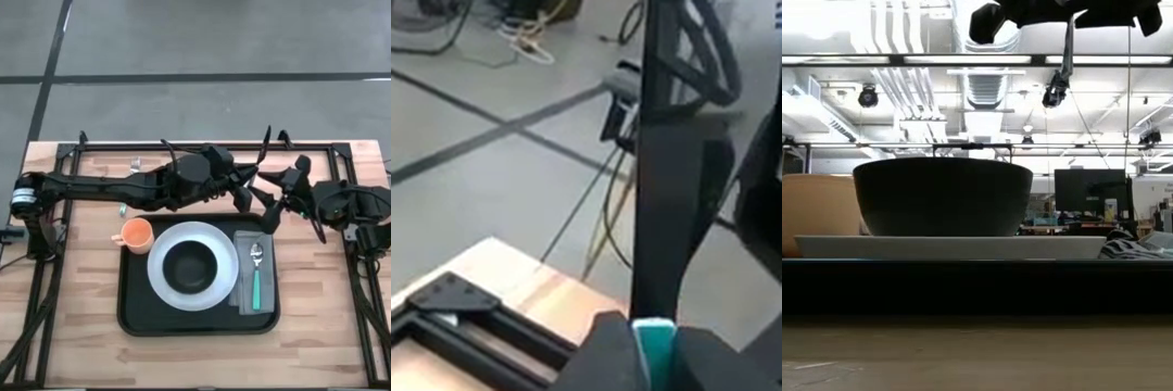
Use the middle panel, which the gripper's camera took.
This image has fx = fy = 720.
- What's the z-distance of pixel column 547, row 172 from the camera?
A) 1.7 m
B) 2.9 m
- B
- Relative to the camera, is the knife near column 707, row 109 farther off than pixel column 740, row 272?
A) No
B) Yes
- A
- Is pixel column 447, row 307 nearer than 0.31 m to the camera or not?
A) No
B) Yes
- A
- Is pixel column 578, row 130 less than 4.6 m away from where the picture was taken?
A) Yes
B) No
- A
- What's the depth to pixel column 409, row 58?
A) 3.6 m
B) 1.7 m
- A
- Checking: how far is pixel column 418, row 234 from my camera right now?
A) 2.3 m
B) 3.5 m
- A
- How far from the camera would you say pixel column 529, row 47 is?
A) 10.2 m
B) 15.9 m
C) 6.5 m
D) 4.2 m
- D
- Give me the direct distance from pixel column 547, row 172 to the knife near column 707, row 109.
A) 5.1 m
B) 2.8 m
- B
